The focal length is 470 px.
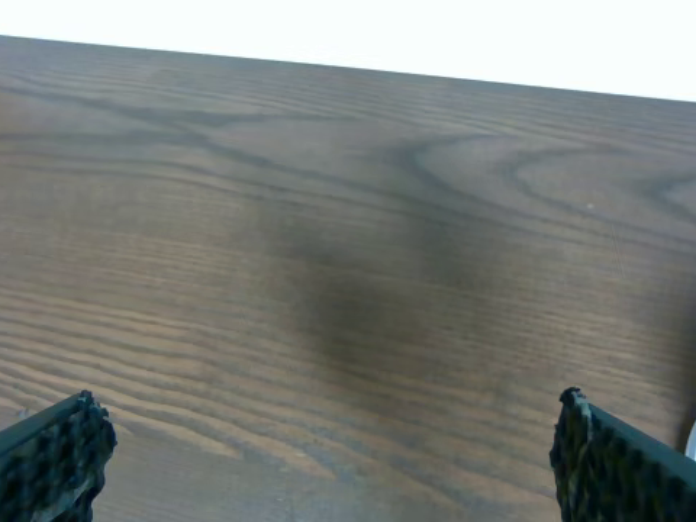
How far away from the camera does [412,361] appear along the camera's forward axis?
316 mm

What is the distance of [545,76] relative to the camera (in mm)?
419

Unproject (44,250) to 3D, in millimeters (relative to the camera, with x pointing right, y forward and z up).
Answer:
(-240, 364, 9)

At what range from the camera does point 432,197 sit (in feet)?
1.231

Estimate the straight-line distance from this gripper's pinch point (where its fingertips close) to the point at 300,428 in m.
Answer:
0.217

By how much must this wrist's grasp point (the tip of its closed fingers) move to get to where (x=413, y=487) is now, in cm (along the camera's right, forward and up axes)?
(4.3, 18.6, -10.2)

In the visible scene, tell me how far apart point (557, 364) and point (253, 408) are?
0.662 ft

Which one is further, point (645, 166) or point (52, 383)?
point (645, 166)

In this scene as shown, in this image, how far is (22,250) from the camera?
364 mm

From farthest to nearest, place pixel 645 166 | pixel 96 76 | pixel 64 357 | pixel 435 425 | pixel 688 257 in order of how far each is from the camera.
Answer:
pixel 96 76
pixel 645 166
pixel 688 257
pixel 64 357
pixel 435 425

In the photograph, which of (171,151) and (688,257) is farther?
(171,151)

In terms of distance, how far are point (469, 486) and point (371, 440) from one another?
63 mm

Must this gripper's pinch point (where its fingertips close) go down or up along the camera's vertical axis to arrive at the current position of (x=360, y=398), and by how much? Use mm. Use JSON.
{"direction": "down", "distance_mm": 55}

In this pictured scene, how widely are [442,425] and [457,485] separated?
35 mm

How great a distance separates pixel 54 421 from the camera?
3.11 inches

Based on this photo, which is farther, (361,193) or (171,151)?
(171,151)

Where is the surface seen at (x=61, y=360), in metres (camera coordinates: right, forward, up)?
(-0.201, 0.322, -0.070)

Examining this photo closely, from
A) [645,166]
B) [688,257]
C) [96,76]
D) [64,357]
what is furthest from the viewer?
[96,76]

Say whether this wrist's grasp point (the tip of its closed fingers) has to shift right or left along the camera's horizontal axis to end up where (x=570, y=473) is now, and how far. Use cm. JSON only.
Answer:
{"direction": "right", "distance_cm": 4.7}

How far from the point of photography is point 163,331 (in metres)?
0.330

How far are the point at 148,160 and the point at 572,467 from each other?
1.307 feet

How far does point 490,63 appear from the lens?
0.418 meters

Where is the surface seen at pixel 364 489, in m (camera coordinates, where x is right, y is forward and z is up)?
(0.010, 0.282, -0.137)

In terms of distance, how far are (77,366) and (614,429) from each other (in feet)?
1.107

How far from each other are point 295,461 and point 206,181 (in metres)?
0.231

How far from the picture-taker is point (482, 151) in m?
0.395

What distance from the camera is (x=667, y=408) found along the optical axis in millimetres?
298
